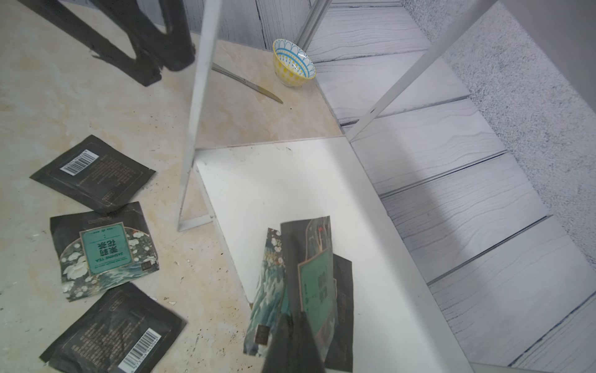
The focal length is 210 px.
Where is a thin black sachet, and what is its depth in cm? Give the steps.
Pixel: (92, 174)
Opposite edges: (77, 200), (109, 145)
Span in the image = sqrt((109 - 77)**2 + (200 - 145)**2) = 64 px
Actual span ~ 7.7 cm
Depth = focal length * actual span / span in the image = 210 * 7.7 / 64 = 25.3 cm
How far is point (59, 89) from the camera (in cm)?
28.0
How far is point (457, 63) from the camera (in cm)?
40.2
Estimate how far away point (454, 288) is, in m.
0.470
